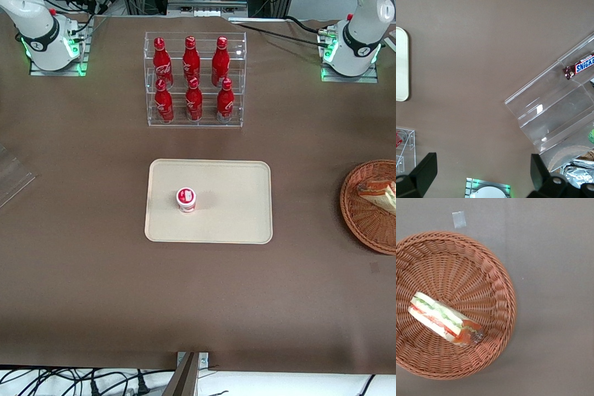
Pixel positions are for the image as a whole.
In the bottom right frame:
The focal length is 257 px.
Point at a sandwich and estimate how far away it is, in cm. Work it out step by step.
Pixel: (445, 319)
Endpoints: (437, 333), (452, 309)
Size in the image = √((452 − 437)² + (333 − 309)²) = 28 px
Real size ≈ 5.4 cm
Distance = focal length × real size ÷ size in the image = 257 × 5.4 ÷ 28 = 49.6 cm
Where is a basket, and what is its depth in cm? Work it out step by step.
Pixel: (396, 342)
Endpoints: (440, 232), (440, 379)
Size in the image = 379 − 232 = 147 px
Real size ≈ 29.1 cm
Distance = focal length × real size ÷ size in the image = 257 × 29.1 ÷ 147 = 50.9 cm
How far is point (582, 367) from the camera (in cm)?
58.7
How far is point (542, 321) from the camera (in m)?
0.56
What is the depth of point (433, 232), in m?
0.47
